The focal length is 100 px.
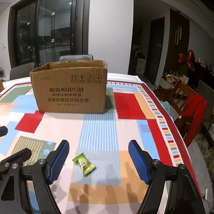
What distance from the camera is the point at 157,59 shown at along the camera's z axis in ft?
7.99

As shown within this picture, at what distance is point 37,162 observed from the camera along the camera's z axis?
0.204 feet

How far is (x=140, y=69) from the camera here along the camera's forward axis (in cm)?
331.2

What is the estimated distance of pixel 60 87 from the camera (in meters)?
0.26

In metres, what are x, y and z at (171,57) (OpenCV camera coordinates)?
(1.589, -1.216, 1.876)

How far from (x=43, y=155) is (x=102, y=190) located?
159 mm

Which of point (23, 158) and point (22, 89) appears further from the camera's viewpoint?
point (22, 89)

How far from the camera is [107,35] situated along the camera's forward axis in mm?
1132

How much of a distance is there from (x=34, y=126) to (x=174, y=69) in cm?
284.1

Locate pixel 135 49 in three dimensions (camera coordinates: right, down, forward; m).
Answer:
(1.114, -2.167, 3.296)

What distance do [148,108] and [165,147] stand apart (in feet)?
0.60

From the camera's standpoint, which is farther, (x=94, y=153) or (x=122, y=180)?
(x=94, y=153)

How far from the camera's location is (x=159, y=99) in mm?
742

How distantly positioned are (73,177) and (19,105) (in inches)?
15.69

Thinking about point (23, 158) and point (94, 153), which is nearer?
point (23, 158)

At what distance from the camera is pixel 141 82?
2.074ft

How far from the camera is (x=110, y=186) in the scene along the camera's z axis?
15.5cm
